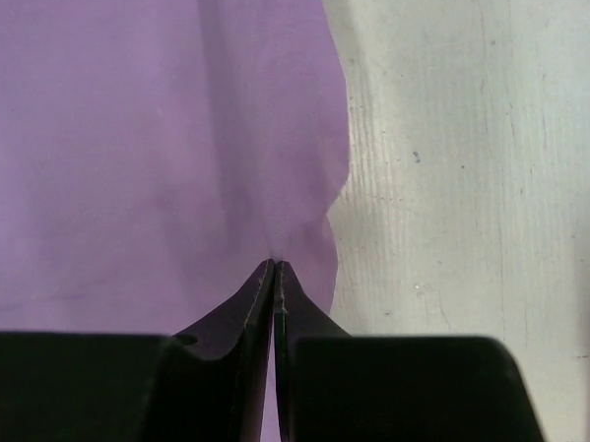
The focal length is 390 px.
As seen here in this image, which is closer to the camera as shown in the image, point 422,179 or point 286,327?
point 286,327

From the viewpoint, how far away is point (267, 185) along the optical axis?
0.700 feet

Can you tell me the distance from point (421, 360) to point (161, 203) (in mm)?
211

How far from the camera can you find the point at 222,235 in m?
0.22

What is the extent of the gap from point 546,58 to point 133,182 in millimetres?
239

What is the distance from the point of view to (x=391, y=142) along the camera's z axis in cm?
22.0

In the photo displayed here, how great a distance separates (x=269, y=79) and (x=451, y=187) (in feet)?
0.39

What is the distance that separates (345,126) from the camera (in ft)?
0.71

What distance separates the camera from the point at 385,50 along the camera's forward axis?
211 mm

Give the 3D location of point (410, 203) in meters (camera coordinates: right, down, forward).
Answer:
(0.067, -0.010, 0.225)

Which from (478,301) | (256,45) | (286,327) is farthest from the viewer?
(478,301)

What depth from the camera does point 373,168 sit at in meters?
0.22

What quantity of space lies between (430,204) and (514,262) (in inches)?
2.50

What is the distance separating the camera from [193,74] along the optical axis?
0.683 ft

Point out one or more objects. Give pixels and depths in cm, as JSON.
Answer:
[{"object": "trousers", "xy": [153, 134], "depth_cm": 21.6}]

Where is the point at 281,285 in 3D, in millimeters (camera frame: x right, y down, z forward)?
(-4, 19, 115)

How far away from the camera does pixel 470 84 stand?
214mm

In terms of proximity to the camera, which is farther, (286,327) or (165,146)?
(165,146)
